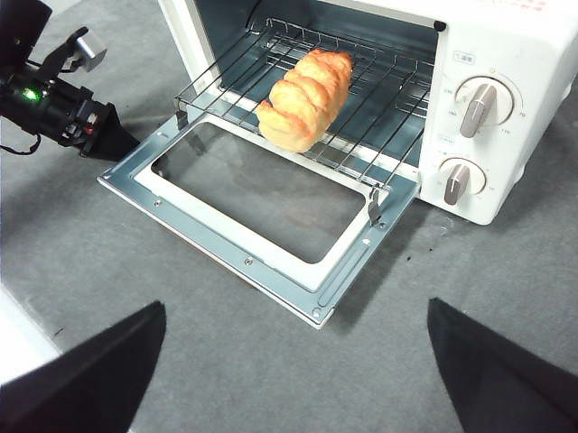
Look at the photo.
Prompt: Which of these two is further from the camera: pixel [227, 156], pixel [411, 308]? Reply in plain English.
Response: Between pixel [411, 308] and pixel [227, 156], the one that lies farther from the camera is pixel [227, 156].

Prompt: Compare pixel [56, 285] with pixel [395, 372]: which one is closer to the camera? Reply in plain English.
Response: Between pixel [56, 285] and pixel [395, 372], the one closer to the camera is pixel [395, 372].

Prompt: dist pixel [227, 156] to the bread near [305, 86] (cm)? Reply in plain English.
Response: Measured point to point, pixel [227, 156] and the bread near [305, 86] are 17.2 centimeters apart.

